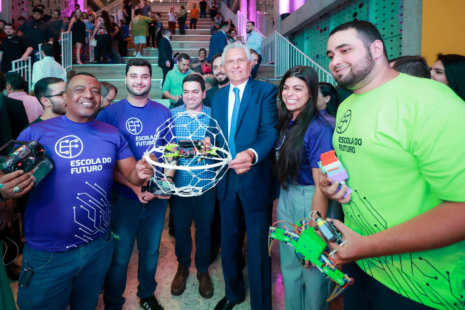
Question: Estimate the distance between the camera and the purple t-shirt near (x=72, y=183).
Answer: 1.55 meters.

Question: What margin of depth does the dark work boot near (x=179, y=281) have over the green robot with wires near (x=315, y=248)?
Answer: 1.22 meters.

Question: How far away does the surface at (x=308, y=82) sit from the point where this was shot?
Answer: 1.80 meters.

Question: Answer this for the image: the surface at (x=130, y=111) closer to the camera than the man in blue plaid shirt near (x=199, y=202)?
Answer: Yes.

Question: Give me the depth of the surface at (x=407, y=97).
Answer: 1.12 meters.

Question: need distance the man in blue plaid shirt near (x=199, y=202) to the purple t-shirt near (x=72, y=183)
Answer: 0.99 meters.

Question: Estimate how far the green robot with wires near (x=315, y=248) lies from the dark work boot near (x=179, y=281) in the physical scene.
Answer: 1.50 meters.

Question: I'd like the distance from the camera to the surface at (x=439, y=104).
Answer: 1.05 meters.

